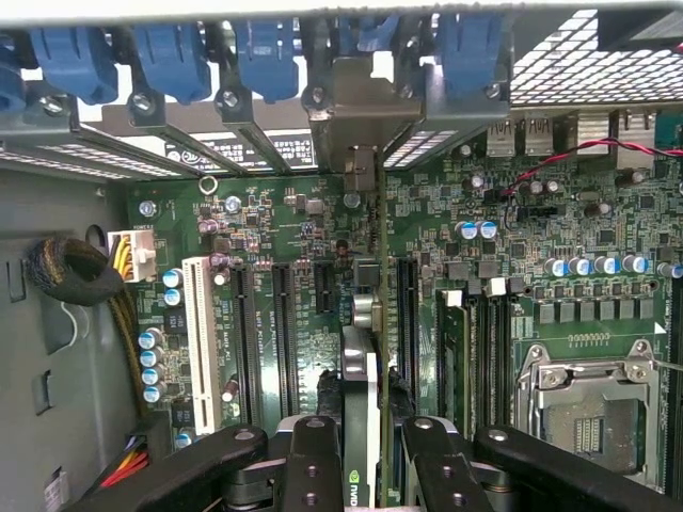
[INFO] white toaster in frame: No.
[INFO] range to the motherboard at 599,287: 0.214 meters.
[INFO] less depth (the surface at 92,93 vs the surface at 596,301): The surface at 92,93.
